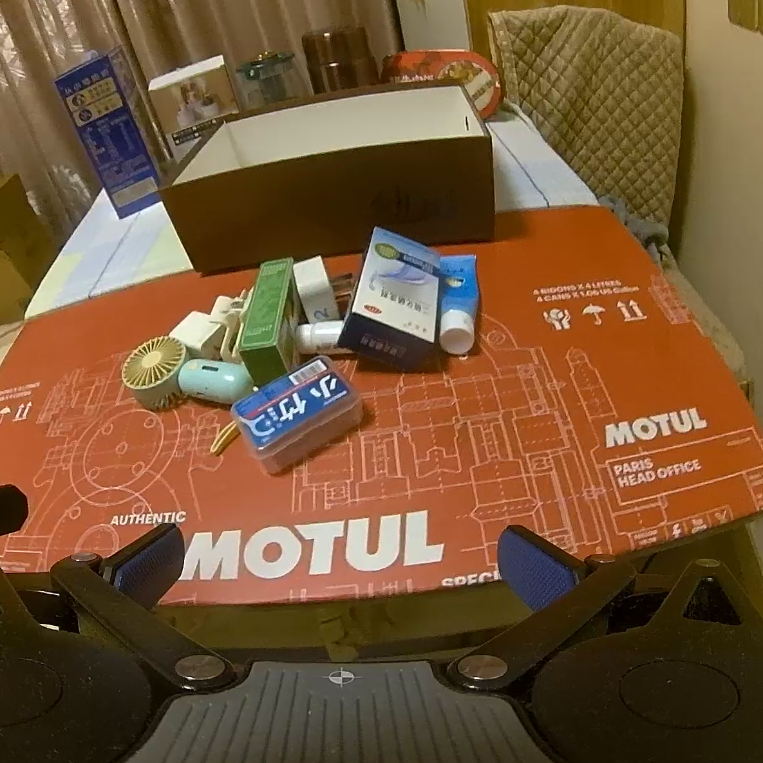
To place the open brown box near (336, 207) at the yellow mini fan, would a person move it down or up in the picture? Answer in JSON.
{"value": "down"}

Keeping the blue-white box near (394, 297) where it is, which way must the yellow mini fan be moved to reach it, right or left? Answer in JSON.
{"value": "right"}

Which way must the light-blue case near (214, 380) move to be centred horizontally in the photo, right or left? Answer in JSON.
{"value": "right"}

